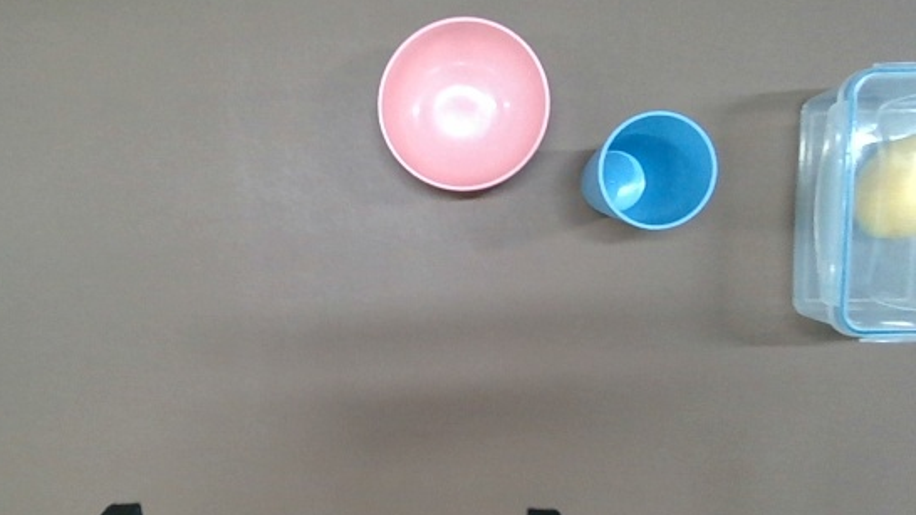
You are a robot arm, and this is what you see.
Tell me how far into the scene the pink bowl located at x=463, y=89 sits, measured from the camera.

55.3 centimetres

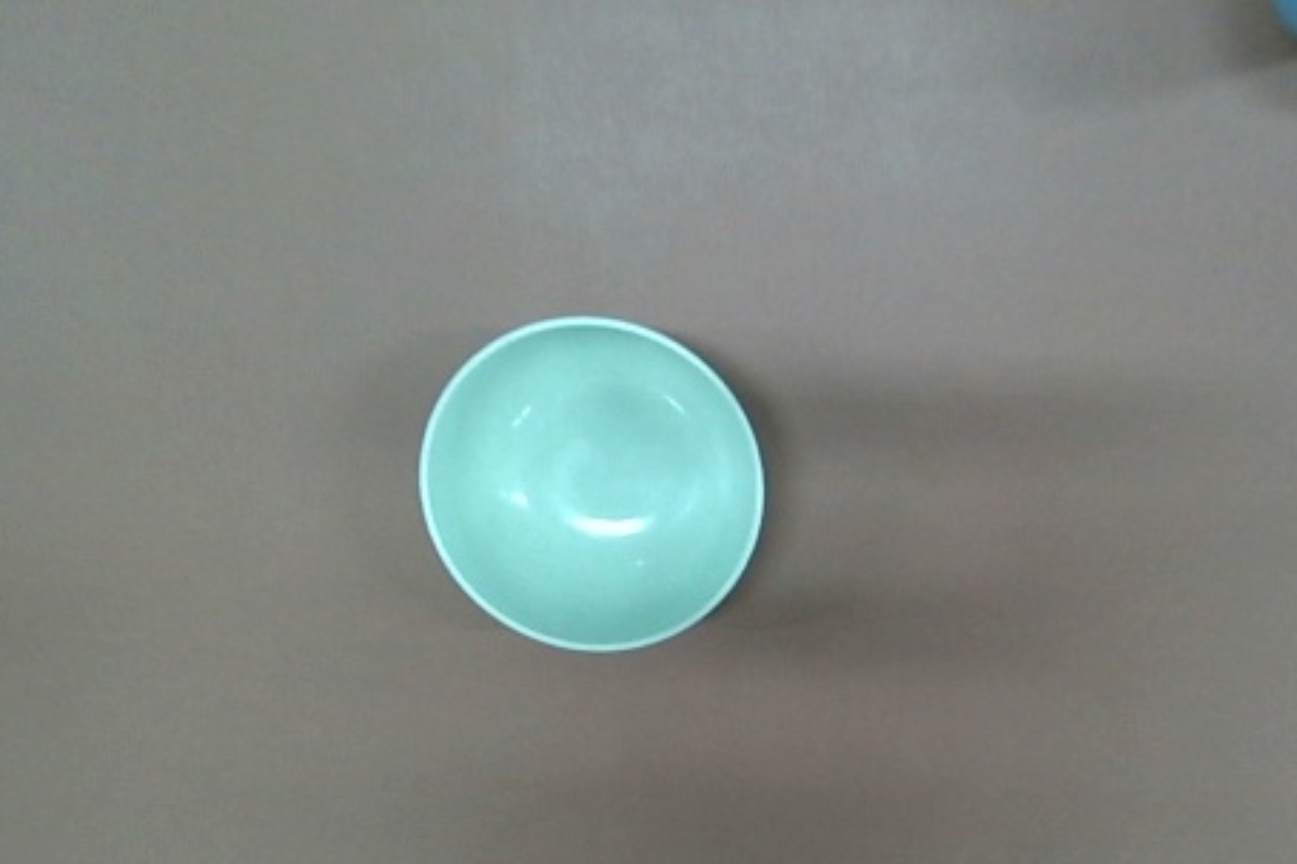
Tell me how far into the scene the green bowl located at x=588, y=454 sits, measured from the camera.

47.7 centimetres

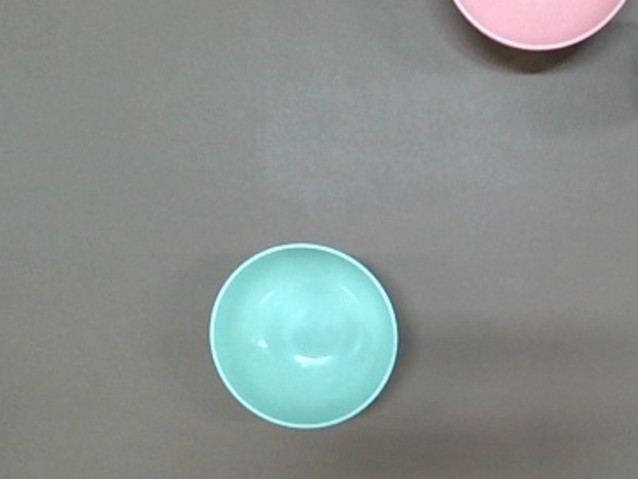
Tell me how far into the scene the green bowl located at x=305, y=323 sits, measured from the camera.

53.9 centimetres

